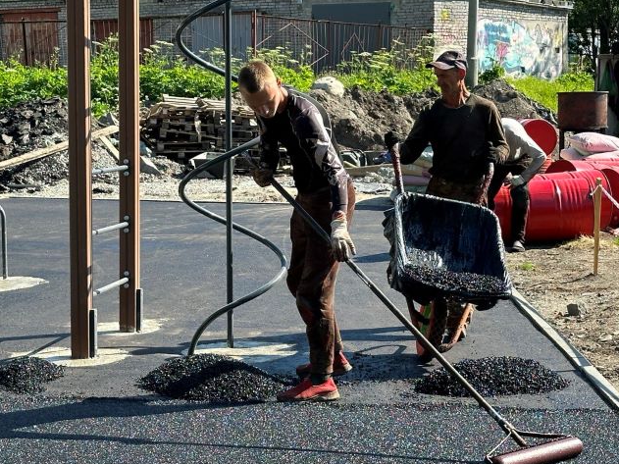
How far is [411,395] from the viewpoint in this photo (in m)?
5.97

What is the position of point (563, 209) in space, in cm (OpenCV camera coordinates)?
(294, -26, 1178)

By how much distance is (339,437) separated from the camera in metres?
5.24

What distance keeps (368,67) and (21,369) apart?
24212 mm

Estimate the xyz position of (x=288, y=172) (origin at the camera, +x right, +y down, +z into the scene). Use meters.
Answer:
(-0.38, -1.11, 18.86)

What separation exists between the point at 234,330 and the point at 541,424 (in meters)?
2.90

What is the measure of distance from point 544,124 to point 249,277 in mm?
8943

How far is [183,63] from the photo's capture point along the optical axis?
27.0 m

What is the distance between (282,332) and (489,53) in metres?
29.0

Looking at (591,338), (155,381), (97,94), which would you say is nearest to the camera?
(155,381)

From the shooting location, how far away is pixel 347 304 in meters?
8.58

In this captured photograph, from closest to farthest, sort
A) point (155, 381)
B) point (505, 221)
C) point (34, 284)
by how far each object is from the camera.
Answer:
point (155, 381) → point (34, 284) → point (505, 221)

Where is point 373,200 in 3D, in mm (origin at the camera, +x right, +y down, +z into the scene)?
(1000, -492, 15963)

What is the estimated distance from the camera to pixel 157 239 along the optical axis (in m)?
12.3

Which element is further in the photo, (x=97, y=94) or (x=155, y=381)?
(x=97, y=94)

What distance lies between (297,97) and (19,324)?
342 centimetres

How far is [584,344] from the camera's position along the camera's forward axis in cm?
731

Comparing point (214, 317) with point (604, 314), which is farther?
point (604, 314)

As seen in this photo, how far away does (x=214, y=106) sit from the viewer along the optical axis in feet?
68.0

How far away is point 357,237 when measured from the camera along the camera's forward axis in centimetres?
1240

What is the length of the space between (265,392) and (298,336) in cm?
156

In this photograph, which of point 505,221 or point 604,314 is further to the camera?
point 505,221

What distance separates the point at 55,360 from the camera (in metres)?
6.78
